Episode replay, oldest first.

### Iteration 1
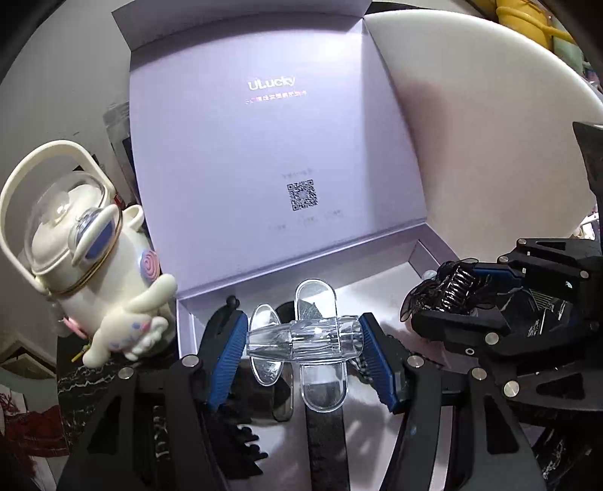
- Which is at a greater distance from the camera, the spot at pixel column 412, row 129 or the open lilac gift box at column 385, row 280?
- Given the spot at pixel column 412, row 129 and the open lilac gift box at column 385, row 280, the farther one from the lens is the open lilac gift box at column 385, row 280.

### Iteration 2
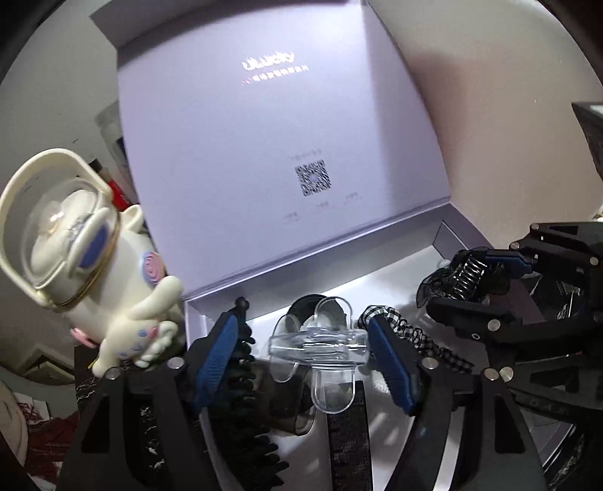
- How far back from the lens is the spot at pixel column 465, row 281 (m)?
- In camera coordinates, the spot at pixel column 465, row 281 has a depth of 0.114m.
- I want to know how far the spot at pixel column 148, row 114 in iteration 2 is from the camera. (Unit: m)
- Relative to the camera, the spot at pixel column 148, row 114 in iteration 2 sits at a depth of 0.108m.
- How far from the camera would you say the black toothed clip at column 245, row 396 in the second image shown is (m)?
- The black toothed clip at column 245, row 396 in the second image shown has a depth from the camera of 0.109m.
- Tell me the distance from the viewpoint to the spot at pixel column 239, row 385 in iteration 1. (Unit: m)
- The spot at pixel column 239, row 385 in iteration 1 is at a depth of 0.121m.
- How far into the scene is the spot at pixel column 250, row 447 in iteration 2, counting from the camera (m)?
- Seen from the camera, the spot at pixel column 250, row 447 in iteration 2 lies at a depth of 0.087m.
